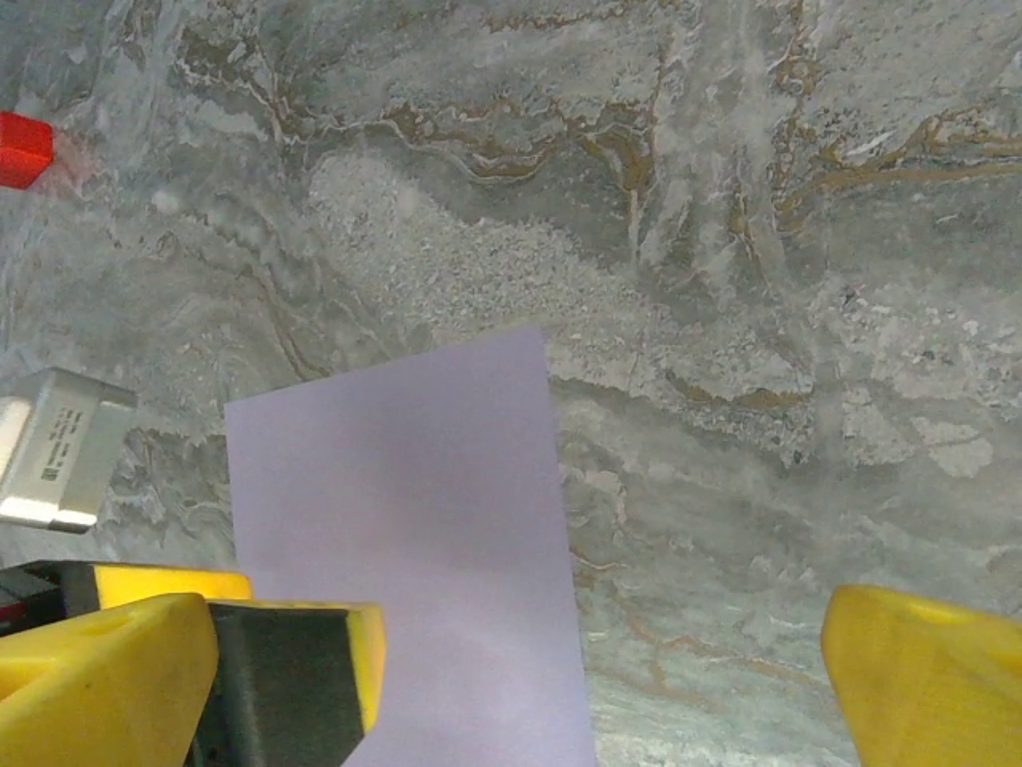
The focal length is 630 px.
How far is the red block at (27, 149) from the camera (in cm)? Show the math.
Actual size: about 5.5 cm
Edge pixels: (27, 117), (27, 187)
Size in pixels = 187 - 117 = 70 px
Depth = focal length * actual size / size in pixels = 630 * 5.5 / 70 = 49.5 cm
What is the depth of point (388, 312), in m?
0.253
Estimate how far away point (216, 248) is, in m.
0.329
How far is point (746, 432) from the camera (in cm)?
17.1
